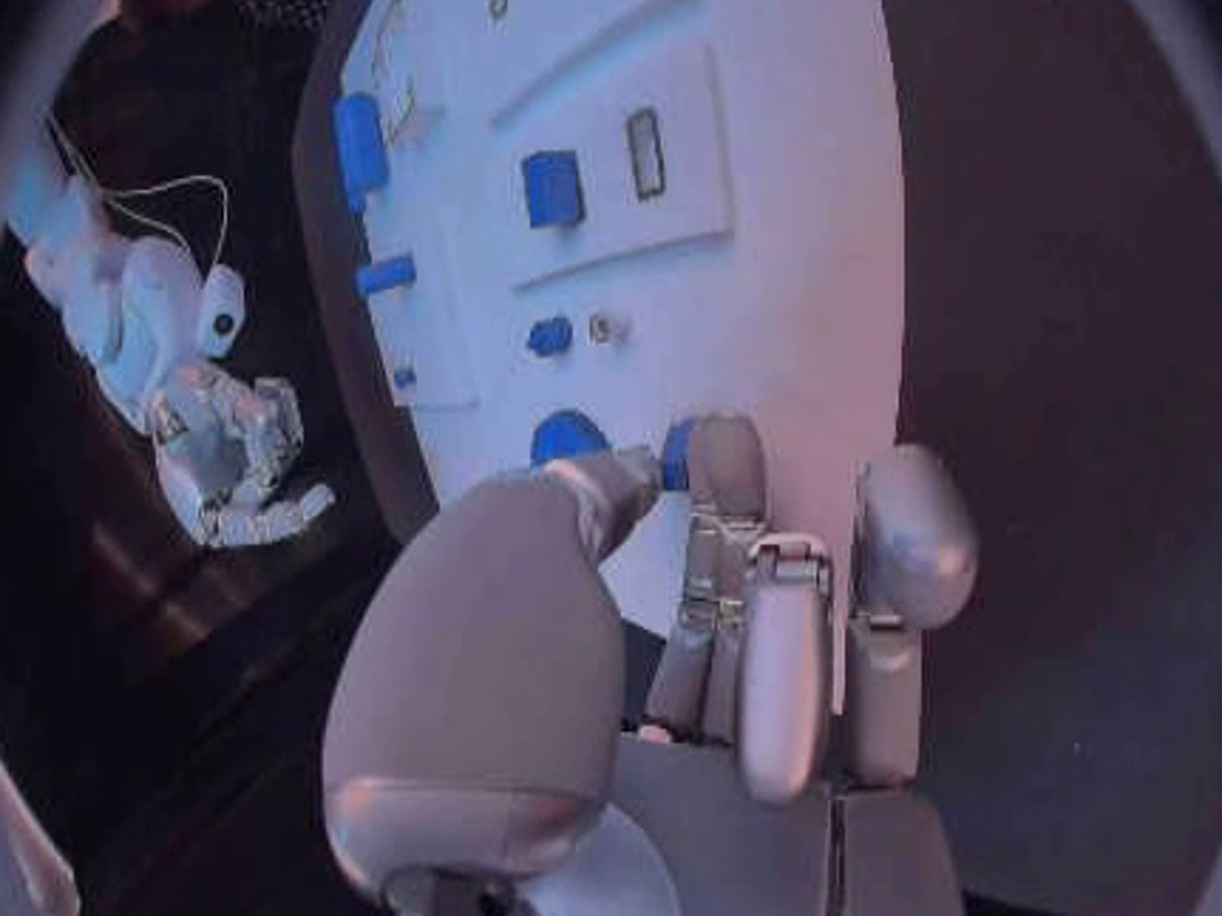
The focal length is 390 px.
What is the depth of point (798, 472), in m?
0.13
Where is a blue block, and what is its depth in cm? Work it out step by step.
Location: (551, 177)
Edges: (548, 151), (557, 224)
Size in the image = √((557 − 548)² + (224 − 151)²) = 74 px
Actual size ≈ 2.4 cm
Depth = focal length × actual size / size in the image = 390 × 2.4 / 74 = 12.6 cm
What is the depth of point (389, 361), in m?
0.31
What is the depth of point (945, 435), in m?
0.09
